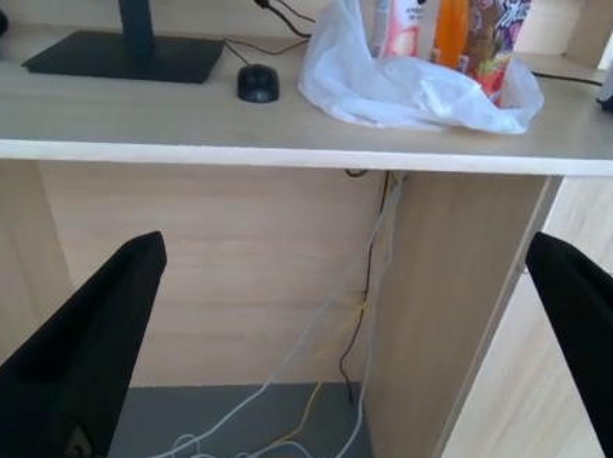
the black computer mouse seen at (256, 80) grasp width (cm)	5
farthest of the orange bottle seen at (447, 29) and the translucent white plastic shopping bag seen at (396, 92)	orange bottle
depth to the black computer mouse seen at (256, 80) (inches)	22
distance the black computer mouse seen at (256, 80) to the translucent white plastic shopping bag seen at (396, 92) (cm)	18
